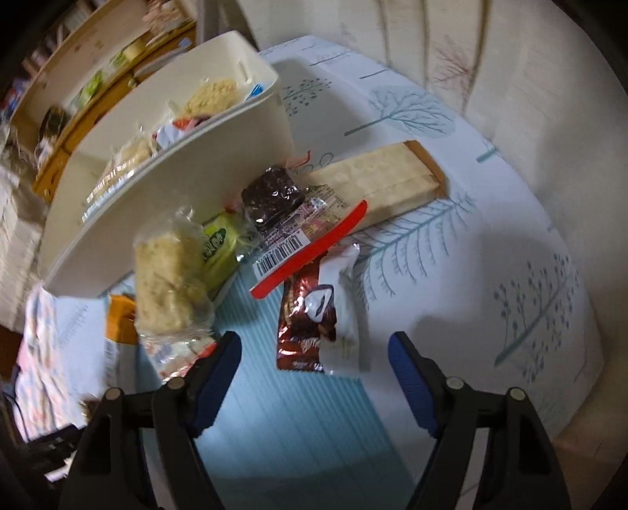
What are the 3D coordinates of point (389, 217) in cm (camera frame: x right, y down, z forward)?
(5.1, -3.7, 15.9)

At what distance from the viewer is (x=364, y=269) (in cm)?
15.8

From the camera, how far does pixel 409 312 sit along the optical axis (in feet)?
0.476

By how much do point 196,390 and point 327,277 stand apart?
9.6 cm

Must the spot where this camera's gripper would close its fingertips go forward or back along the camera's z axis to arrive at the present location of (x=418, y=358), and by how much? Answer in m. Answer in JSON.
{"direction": "back", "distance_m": 0.043}

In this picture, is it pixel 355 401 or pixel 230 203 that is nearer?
pixel 355 401

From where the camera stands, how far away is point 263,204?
0.502ft

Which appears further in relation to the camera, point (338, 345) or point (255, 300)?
point (255, 300)

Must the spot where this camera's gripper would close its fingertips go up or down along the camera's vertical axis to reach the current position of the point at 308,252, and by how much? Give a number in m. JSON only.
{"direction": "up", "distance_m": 0.047}

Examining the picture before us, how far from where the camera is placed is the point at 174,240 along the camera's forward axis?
137 mm

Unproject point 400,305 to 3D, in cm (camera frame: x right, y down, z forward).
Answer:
(5.5, 2.3, 14.7)

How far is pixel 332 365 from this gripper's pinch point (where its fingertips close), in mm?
26

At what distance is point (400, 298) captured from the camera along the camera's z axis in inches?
5.85

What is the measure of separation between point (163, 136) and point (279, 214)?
0.153 metres

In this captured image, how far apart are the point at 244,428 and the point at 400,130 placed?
0.280 meters

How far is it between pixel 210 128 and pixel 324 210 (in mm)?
86

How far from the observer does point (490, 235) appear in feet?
0.479

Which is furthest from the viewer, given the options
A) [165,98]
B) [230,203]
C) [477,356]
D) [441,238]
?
[165,98]

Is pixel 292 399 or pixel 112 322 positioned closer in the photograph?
pixel 292 399

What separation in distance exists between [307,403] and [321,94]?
294 mm

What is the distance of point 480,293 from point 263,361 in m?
0.158

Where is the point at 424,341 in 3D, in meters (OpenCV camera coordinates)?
(0.070, 0.045, 0.138)

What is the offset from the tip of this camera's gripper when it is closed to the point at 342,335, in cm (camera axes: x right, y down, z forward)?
(1.5, 0.2, 1.0)

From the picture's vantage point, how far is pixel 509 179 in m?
0.153

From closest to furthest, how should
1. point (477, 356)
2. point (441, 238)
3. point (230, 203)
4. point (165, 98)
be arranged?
point (477, 356), point (441, 238), point (230, 203), point (165, 98)

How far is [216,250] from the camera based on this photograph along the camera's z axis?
16.2 centimetres

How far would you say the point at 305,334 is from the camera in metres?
0.145
